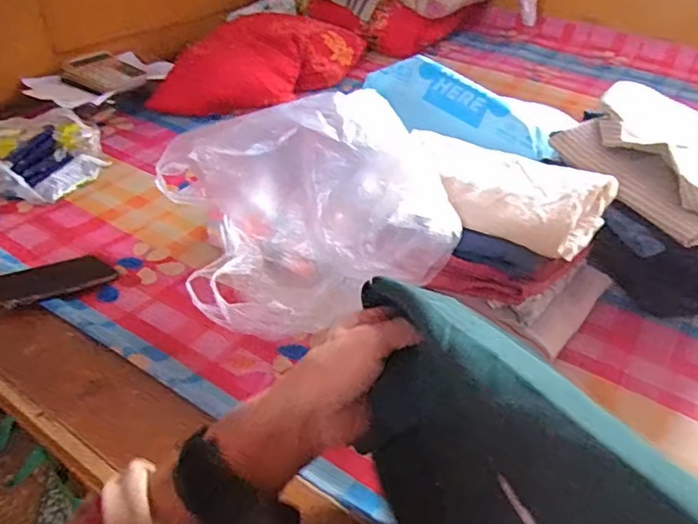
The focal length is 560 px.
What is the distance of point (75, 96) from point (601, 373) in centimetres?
123.0

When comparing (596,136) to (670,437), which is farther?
(596,136)

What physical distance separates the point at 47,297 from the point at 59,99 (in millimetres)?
651

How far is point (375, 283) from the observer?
435 millimetres

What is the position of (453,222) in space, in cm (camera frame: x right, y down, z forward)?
(14.5, -5.5, 77.5)

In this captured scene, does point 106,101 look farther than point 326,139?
Yes

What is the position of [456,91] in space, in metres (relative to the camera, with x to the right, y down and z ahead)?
(0.206, -0.328, 1.071)

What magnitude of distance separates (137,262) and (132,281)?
0.051 m

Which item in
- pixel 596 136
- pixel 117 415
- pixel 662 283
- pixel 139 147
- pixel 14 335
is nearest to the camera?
pixel 117 415

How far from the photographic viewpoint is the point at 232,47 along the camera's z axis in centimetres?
142.6

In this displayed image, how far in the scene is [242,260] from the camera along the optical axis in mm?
787

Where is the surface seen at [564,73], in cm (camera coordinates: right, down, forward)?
(66.5, -58.3, 172.4)

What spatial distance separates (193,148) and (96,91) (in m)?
0.698

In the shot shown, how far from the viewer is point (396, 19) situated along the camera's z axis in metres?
1.706

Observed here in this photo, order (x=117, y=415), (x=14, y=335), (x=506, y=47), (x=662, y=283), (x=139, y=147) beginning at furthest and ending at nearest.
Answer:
(x=506, y=47) > (x=139, y=147) > (x=662, y=283) > (x=14, y=335) > (x=117, y=415)

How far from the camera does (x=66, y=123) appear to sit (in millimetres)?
1045

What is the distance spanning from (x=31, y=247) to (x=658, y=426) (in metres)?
0.972

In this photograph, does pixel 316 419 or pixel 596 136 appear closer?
pixel 316 419

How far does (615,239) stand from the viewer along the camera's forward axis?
2.776ft

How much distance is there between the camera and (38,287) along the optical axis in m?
0.816

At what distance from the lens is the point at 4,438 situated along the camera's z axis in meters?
1.108

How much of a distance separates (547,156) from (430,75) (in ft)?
0.904

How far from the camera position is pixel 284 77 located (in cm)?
145.2
